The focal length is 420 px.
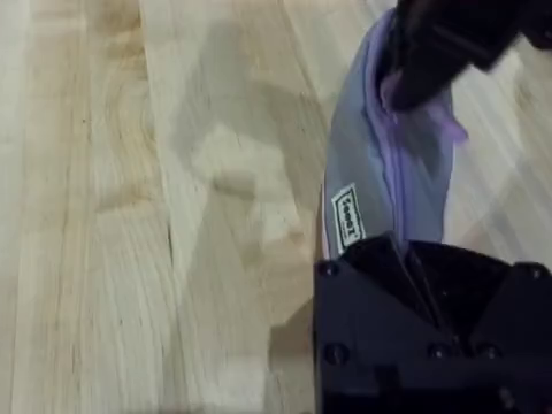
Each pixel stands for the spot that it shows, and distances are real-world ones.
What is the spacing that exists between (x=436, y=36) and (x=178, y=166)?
217 millimetres

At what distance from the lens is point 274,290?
278mm

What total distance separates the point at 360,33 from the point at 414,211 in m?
0.266

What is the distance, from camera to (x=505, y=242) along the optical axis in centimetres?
30.0

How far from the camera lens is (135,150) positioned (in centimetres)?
32.9

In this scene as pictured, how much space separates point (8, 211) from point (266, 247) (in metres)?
0.177

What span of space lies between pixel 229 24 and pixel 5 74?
0.192 m

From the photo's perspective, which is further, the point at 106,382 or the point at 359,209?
the point at 106,382

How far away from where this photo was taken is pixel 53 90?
0.354m

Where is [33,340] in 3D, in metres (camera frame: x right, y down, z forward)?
(-0.143, 0.079, 0.260)

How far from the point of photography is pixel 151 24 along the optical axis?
15.63 inches

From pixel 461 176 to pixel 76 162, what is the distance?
0.296m

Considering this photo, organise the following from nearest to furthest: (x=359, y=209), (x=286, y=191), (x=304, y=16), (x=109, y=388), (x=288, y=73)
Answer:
(x=359, y=209), (x=109, y=388), (x=286, y=191), (x=288, y=73), (x=304, y=16)

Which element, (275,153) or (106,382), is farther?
(275,153)

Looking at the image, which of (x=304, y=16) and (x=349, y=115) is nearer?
(x=349, y=115)

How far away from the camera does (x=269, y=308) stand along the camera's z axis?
0.271 m

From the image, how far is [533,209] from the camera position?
0.315 m

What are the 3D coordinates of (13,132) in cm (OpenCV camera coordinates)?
(-19.7, -5.6, 33.3)

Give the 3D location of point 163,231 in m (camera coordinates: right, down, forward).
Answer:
(-0.077, 0.017, 0.296)

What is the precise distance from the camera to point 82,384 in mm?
248

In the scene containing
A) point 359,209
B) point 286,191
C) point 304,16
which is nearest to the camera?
point 359,209

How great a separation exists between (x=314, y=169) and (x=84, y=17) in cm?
25.8

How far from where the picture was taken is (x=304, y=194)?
1.031 ft
